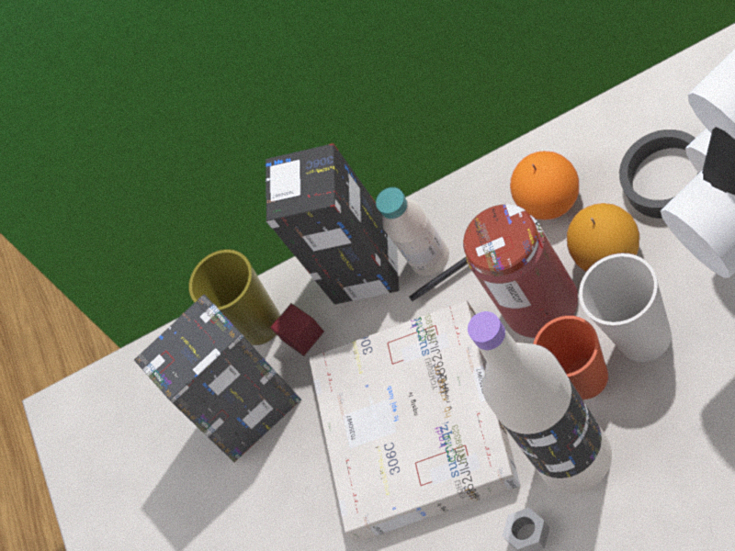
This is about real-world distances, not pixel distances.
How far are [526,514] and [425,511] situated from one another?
0.109m

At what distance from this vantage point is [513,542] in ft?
6.768

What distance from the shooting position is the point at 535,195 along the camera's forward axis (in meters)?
2.194

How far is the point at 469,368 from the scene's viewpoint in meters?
2.159

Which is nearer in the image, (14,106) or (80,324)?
(14,106)

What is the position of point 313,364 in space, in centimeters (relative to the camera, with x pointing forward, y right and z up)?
(222.8, -5.7, -9.4)

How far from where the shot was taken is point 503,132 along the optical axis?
286.1cm

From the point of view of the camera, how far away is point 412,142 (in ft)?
9.223

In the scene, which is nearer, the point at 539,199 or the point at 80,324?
the point at 539,199

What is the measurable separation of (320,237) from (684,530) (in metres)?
0.473

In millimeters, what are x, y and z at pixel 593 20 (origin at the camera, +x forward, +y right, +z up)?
(2738, 293, 331)

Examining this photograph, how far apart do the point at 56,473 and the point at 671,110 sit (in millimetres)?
776

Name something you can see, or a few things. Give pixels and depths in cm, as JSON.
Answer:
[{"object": "nut", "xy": [521, 521], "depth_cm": 208.0}, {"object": "box", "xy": [331, 224], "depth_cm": 214.4}]

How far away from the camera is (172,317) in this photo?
2.937 metres

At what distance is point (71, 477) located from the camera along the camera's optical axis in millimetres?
2309

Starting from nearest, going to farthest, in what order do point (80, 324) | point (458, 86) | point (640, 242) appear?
point (640, 242), point (458, 86), point (80, 324)

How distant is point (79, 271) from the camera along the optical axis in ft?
9.147

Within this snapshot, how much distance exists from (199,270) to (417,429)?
0.297 metres
